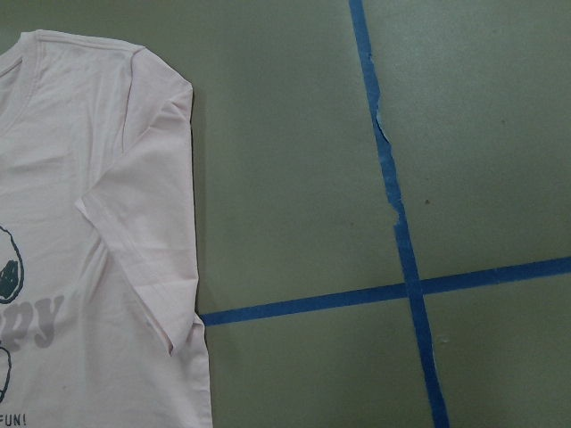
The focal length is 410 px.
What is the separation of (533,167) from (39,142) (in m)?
0.43

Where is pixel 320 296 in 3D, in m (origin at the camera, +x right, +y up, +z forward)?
(0.025, -0.062, 0.305)

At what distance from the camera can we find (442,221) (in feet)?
0.94

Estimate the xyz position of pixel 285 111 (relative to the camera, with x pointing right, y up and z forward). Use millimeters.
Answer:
(-1, 82, 334)

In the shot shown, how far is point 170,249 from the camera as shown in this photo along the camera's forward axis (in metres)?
0.34

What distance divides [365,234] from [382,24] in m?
0.16

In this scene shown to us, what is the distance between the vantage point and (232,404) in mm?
312

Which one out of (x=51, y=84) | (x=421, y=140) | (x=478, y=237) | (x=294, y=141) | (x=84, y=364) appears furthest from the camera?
(x=51, y=84)

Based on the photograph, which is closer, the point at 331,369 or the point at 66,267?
the point at 331,369

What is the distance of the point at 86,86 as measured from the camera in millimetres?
397

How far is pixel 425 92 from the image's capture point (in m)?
0.30

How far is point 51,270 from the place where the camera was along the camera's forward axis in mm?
379

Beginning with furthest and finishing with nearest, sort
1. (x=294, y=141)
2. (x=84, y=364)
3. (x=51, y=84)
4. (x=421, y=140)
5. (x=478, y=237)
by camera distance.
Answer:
1. (x=51, y=84)
2. (x=84, y=364)
3. (x=294, y=141)
4. (x=421, y=140)
5. (x=478, y=237)

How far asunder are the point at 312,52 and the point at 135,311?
0.857 feet

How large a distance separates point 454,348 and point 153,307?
8.75 inches

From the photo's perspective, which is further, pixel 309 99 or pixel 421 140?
pixel 309 99

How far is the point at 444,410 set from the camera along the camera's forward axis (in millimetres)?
271

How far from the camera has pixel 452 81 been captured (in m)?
0.30

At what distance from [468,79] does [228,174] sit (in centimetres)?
19.5

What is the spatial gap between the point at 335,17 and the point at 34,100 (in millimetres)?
308

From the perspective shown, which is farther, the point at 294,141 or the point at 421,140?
the point at 294,141

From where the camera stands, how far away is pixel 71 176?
388 millimetres

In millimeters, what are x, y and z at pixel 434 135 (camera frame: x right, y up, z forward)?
(107, 55, 297)
